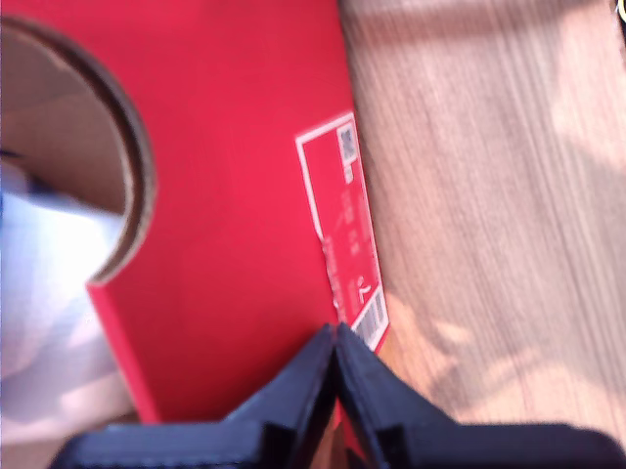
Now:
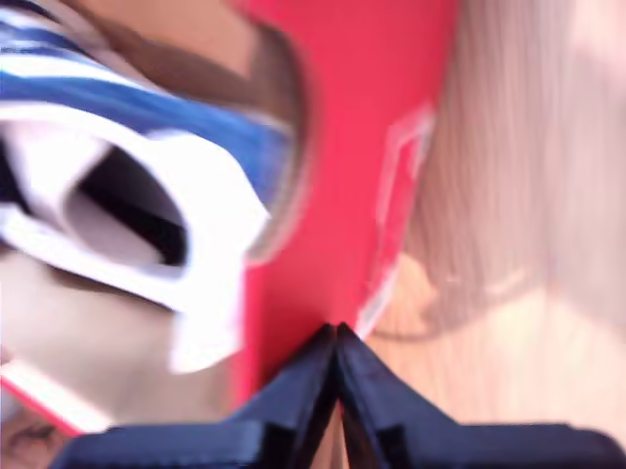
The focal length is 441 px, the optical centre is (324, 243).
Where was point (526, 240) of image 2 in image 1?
[485, 345]
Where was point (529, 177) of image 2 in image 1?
[471, 289]
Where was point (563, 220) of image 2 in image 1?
[512, 325]
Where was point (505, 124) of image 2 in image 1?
[438, 247]
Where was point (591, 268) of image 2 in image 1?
[550, 366]
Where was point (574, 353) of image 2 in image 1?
hidden
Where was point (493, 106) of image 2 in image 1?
[424, 233]
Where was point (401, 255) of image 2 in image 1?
hidden
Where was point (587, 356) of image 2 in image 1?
hidden
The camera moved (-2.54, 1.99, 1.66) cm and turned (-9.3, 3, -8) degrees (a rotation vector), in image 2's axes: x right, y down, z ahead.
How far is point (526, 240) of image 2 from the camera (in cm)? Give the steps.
In image 1: (485, 345)
Lens distortion: small
Without the rotation = (485, 345) rotated by (9.3, -3, 8) degrees = (445, 290)
Disparity in x = 445 - 526 = -81 px
Pixels from centre = 445 - 324 = 121 px
Depth = (focal length × move right - pixels from centre × move ahead) / disparity = (441 × (-2.54) - 121 × 1.66) / (-81) = (-1120.14 - 200.86) / (-81) = -1321 / (-81) = 16.3 cm
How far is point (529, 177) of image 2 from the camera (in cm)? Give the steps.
In image 1: (471, 289)
Lens distortion: small
Without the rotation = (471, 289) rotated by (9.3, -3, 8) degrees = (442, 235)
Disparity in x = 442 - 529 = -87 px
Pixels from centre = 442 - 324 = 118 px
Depth = (focal length × move right - pixels from centre × move ahead) / disparity = (441 × (-2.54) - 118 × 1.66) / (-87) = (-1120.14 - 195.88) / (-87) = -1316.02 / (-87) = 15.1 cm
